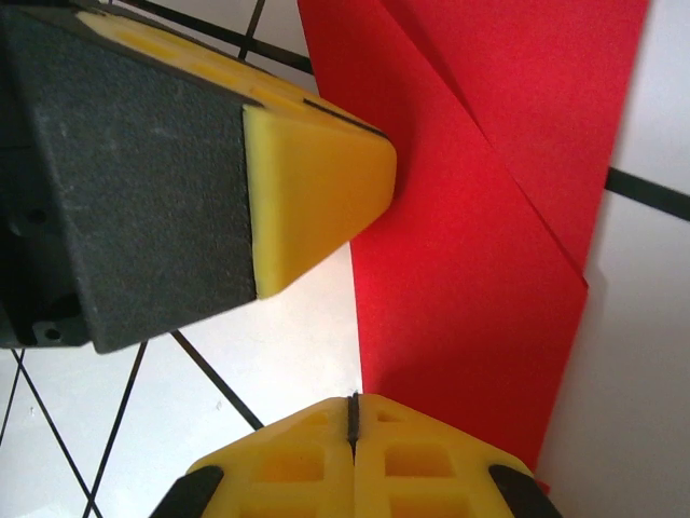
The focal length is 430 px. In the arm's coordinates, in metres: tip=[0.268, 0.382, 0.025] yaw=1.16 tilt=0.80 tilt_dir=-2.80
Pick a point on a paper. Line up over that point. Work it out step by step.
Paper: pixel (485, 216)
Where the gripper would land: (383, 408)
Gap right in the picture ≈ 0.027 m
Gap up in the picture ≈ 0.043 m
Picture right, in the arm's axes = (cos(yaw), sin(yaw)) = (cos(1.16), sin(1.16)) = (0.399, 0.917)
Picture up, in the arm's axes = (-sin(yaw), cos(yaw)) = (-0.917, 0.399)
Move = gap right × picture right + gap up × picture up = 0.027 × (0.399, 0.917) + 0.043 × (-0.917, 0.399) = (-0.029, 0.042) m
Goal = tip + move = (0.268, 0.382) + (-0.029, 0.042) = (0.239, 0.424) m
Distance to move = √((-0.029)² + 0.042²) = 0.051 m
Lined up before the move (within 0.02 m)? 0.051 ≥ 0.02, so no
